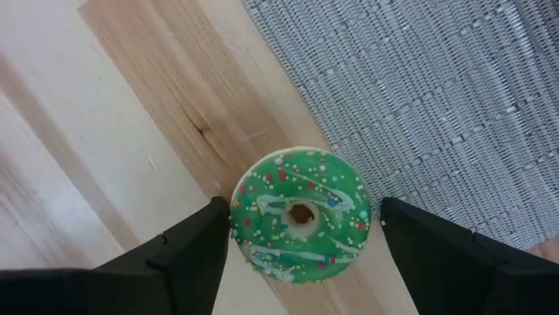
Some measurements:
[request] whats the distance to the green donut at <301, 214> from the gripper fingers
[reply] 1 cm
